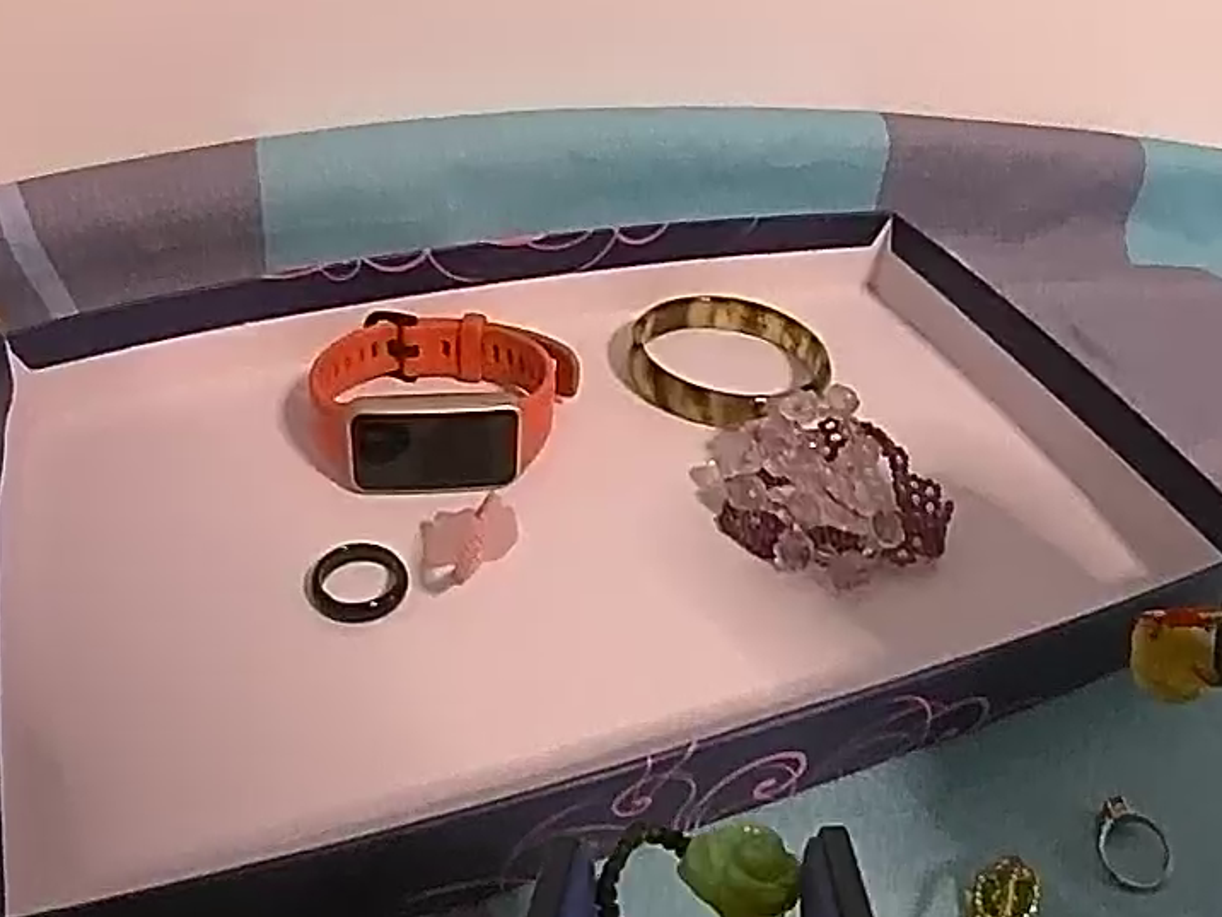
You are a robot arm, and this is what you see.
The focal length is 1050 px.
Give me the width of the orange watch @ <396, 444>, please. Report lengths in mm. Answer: 61
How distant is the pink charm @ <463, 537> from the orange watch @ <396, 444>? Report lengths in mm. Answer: 30
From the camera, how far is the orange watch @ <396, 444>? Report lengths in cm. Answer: 24.2
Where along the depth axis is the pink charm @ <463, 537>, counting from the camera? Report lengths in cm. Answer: 23.6
